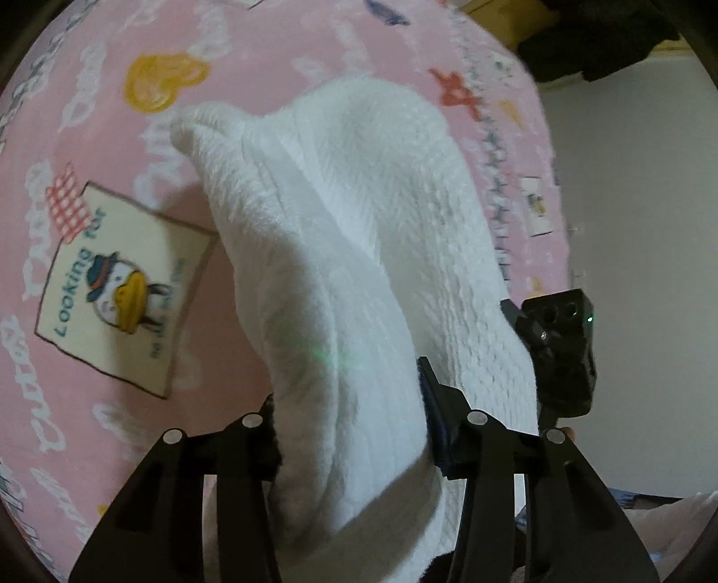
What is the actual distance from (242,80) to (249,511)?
0.46 meters

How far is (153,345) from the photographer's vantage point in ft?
0.79

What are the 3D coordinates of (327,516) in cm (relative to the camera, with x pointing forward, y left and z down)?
(6.7, 1.1, 7.0)

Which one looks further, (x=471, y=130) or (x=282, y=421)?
(x=471, y=130)

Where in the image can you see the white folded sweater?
(359, 251)

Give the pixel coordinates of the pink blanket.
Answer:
(112,148)

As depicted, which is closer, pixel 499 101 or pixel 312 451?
pixel 312 451

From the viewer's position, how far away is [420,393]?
100mm

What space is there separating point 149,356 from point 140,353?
0.038 ft

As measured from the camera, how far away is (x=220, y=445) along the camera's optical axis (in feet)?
0.23

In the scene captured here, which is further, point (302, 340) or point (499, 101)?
point (499, 101)

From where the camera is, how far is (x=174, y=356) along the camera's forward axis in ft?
0.83

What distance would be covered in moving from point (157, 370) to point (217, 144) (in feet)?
0.85

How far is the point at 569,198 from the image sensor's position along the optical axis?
1304 millimetres

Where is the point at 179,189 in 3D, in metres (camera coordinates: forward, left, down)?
(0.254, 0.212, -0.126)

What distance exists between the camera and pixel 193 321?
0.27 metres

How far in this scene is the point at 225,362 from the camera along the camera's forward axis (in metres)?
0.28

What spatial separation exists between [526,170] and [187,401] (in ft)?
3.08

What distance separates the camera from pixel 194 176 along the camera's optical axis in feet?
0.86
